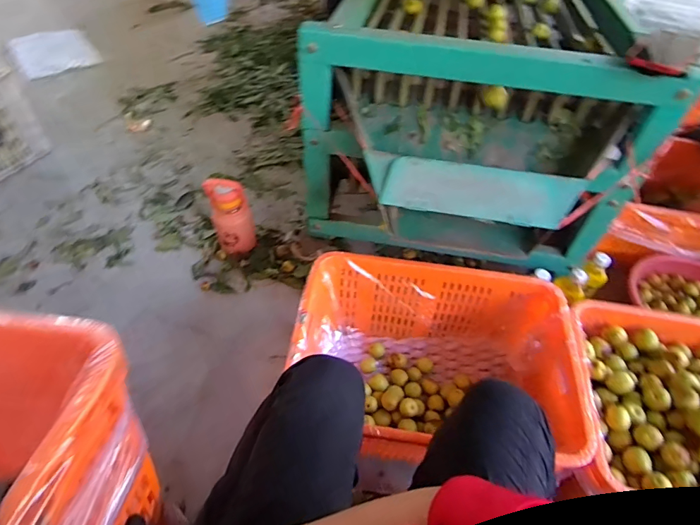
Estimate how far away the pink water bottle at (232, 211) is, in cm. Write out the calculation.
Edge pixels: (218, 177), (243, 254)
Real size ~ 22.6 cm
Size in the image = sqrt((243 - 218)**2 + (254 - 177)**2) = 81 px
Focal length ~ 420 px
Depth = focal length * real size / size in the image = 420 * 22.6 / 81 = 117.2 cm
